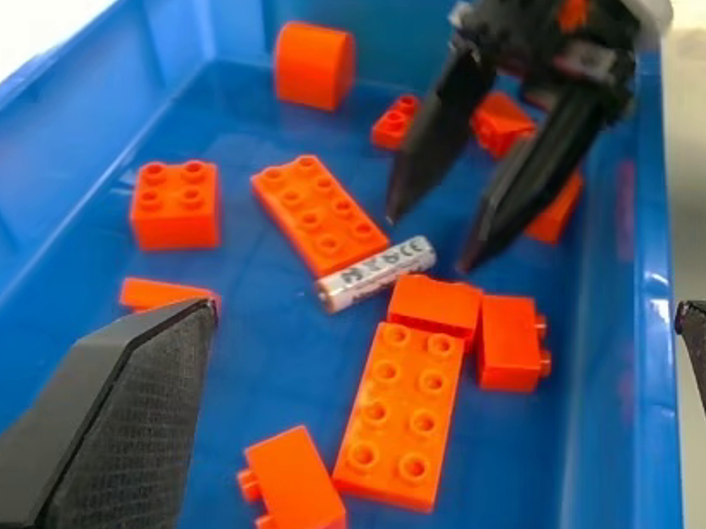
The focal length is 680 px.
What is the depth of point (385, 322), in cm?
24.1
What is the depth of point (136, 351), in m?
0.07
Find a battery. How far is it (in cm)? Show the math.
Pixel: (373, 275)
Edges: (320, 300), (432, 246)
Size in pixels = √((432 - 320)² + (300 - 246)²) = 124 px
Physical size ≈ 4.5 cm
Distance = focal length × physical size / size in pixels = 680 × 4.5 / 124 = 24.7 cm
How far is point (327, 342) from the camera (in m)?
0.24
